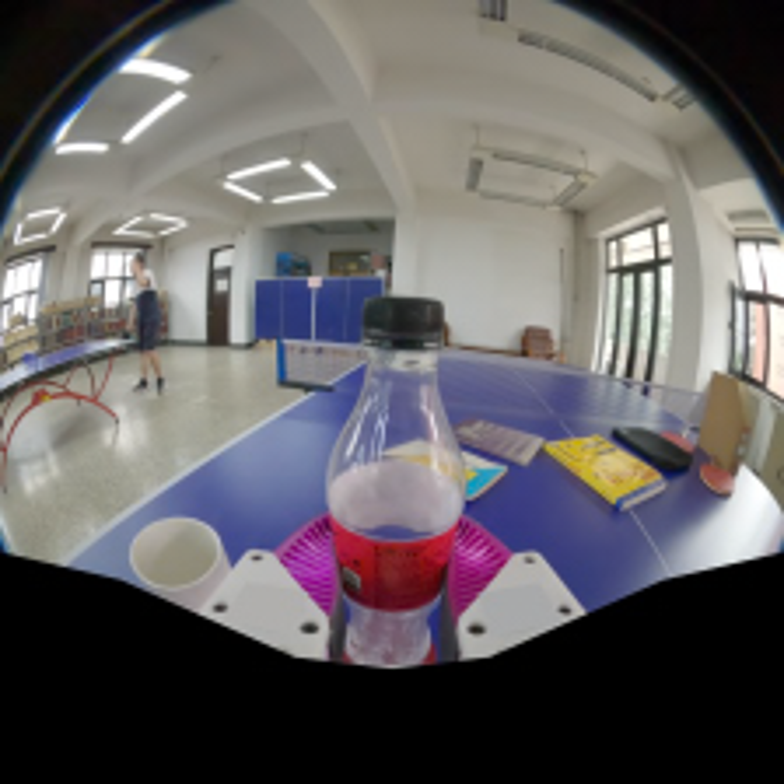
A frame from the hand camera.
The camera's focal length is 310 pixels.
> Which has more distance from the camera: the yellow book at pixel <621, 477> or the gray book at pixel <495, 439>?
gray book
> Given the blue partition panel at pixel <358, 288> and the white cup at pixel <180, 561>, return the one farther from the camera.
blue partition panel
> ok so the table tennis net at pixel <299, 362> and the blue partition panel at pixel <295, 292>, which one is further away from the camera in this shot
blue partition panel
